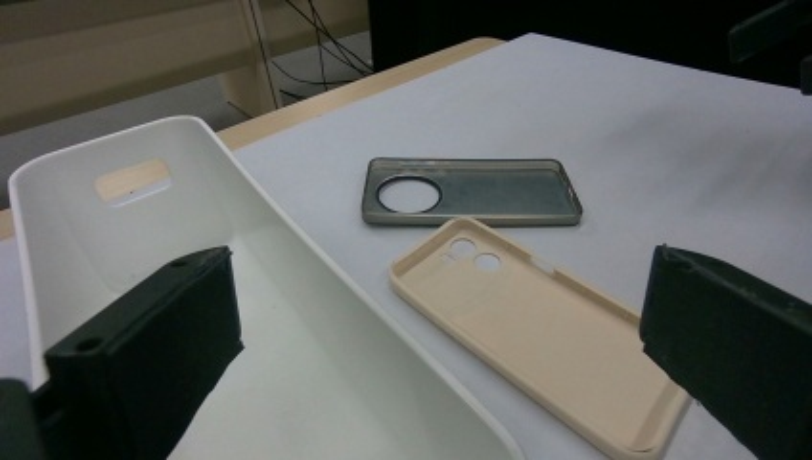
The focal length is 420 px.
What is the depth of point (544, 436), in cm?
19.5
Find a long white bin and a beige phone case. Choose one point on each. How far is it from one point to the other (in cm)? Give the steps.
Long white bin: at (272, 299), depth: about 26.2 cm
Beige phone case: at (541, 324), depth: about 24.2 cm
Offset across the image: about 16.3 cm
Depth offset = 26.2 - 24.2 = 2.0 cm
Distance = sqrt(offset across the image^2 + depth offset^2) = sqrt(16.3^2 + 2.0^2) = 16.4 cm
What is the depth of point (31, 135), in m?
1.976
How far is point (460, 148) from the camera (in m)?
0.402
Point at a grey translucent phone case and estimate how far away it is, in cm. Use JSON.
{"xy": [470, 192], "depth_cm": 33.9}
